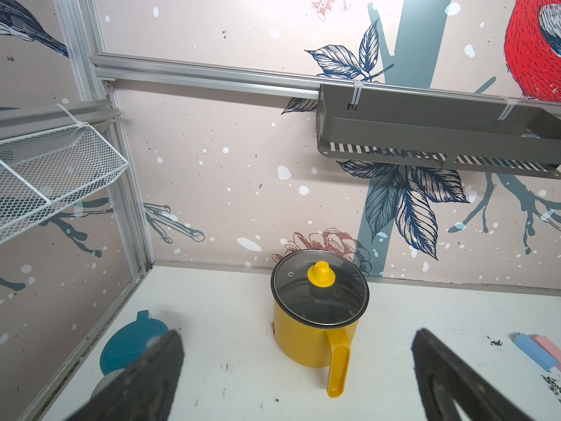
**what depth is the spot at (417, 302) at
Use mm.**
544 mm from the camera.

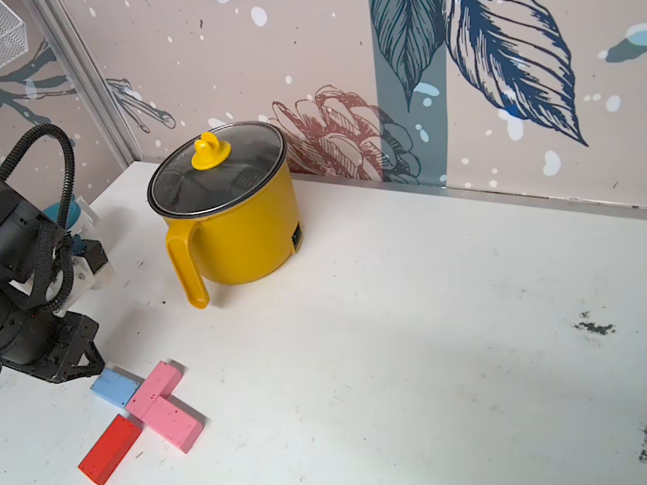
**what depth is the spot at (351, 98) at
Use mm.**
593 mm from the camera.

